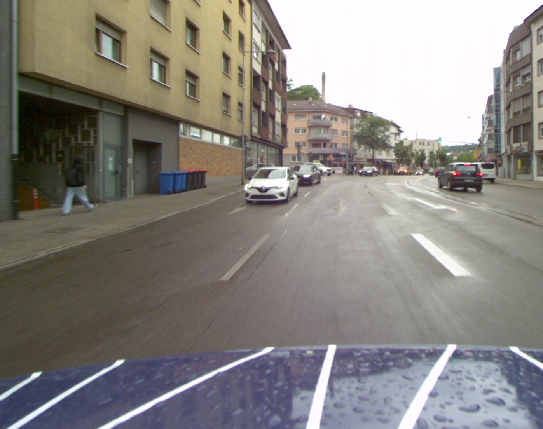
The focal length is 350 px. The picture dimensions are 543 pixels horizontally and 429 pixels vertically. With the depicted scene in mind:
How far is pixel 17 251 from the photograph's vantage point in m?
8.19

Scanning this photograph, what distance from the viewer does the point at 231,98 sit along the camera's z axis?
25376 millimetres

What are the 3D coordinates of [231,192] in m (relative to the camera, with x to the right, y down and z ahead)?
(-1.97, -1.30, 19.71)

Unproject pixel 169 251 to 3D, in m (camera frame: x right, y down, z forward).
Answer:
(-1.95, 0.69, 7.75)

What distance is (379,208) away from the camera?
12519 millimetres

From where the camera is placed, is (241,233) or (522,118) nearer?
(241,233)

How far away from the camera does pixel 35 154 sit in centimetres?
1501

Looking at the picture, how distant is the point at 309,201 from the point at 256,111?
19327mm

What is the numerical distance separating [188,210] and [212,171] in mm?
10315

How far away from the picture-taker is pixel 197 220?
37.7ft

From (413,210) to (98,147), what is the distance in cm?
1176

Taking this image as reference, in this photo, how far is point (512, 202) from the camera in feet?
45.0

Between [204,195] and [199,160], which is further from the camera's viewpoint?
[199,160]

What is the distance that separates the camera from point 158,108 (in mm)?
16487

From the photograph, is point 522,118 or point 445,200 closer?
point 445,200

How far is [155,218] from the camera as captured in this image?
39.7 ft

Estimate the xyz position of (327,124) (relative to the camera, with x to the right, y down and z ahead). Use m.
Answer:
(11.30, -17.76, 67.08)

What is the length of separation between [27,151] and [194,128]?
8.10 metres

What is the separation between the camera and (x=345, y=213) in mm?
11720

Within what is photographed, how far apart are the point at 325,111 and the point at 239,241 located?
63921 millimetres

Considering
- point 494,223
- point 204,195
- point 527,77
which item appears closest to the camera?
point 494,223

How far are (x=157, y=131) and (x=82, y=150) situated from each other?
12.6 ft

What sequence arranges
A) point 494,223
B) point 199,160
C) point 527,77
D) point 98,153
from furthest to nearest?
point 527,77
point 199,160
point 98,153
point 494,223
